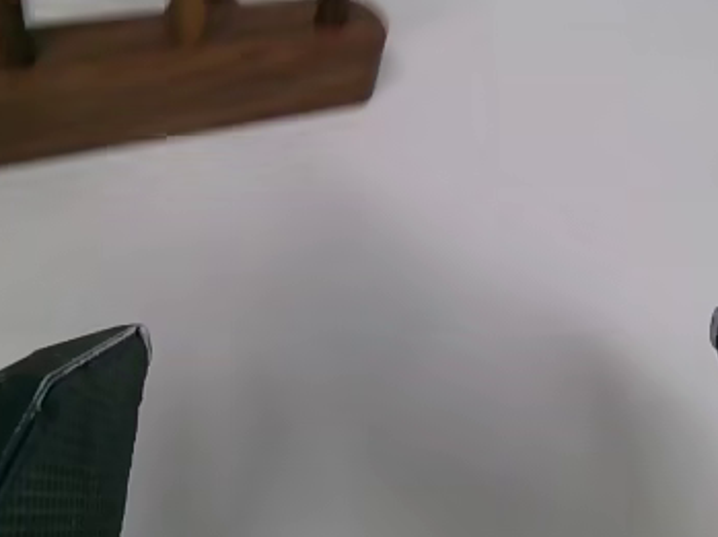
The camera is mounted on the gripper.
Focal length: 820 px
Q: Estimate depth: the spot at (262, 451). In millimetres, please. No need to be exact. Digits only.
A: 137
Q: Straight-line distance, the spot at (52, 182) to the spot at (262, 451), in millimetres? No need to be exact. Digits only.
A: 86
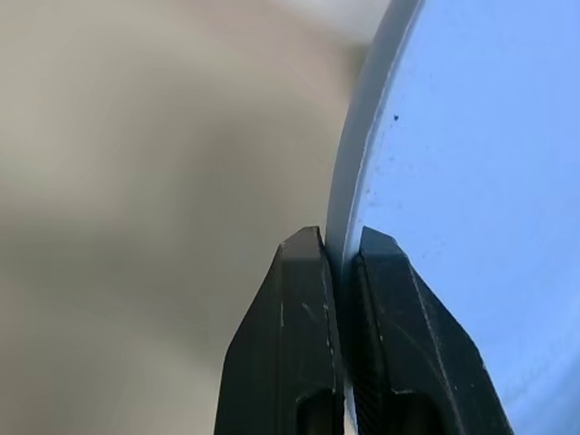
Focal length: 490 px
Q: Estimate depth: the spot at (249, 362). In millimetres, please. No need to be exact. Digits only.
A: 64
Q: Straight-line distance, the spot at (569, 57) to the spot at (249, 362), in millimetres? No need to be exact. Digits only.
A: 135
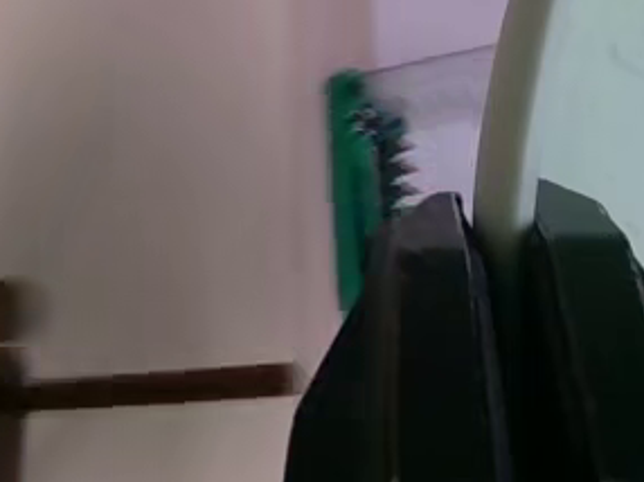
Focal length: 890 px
Q: Estimate depth: the spot at (638, 381). In millimetres, please. No need to be exact. Digits only.
A: 66
Q: Straight-line distance, the spot at (453, 386) to the spot at (410, 381), in millimetres? No need to be exact. Digits only.
A: 3
